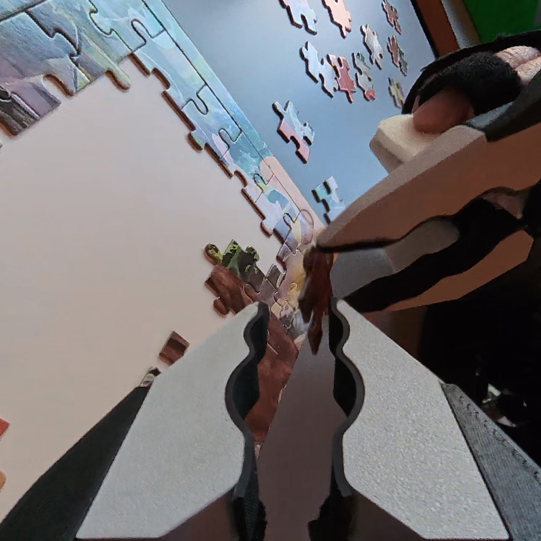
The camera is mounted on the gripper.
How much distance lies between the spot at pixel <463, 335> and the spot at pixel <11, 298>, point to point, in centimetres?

41.0 cm

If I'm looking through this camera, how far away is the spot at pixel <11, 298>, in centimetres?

15.6 cm

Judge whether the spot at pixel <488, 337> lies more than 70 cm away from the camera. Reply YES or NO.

NO

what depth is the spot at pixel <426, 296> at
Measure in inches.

6.9 in

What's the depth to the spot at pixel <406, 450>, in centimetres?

7.1 cm

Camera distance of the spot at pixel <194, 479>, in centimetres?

6.9 cm

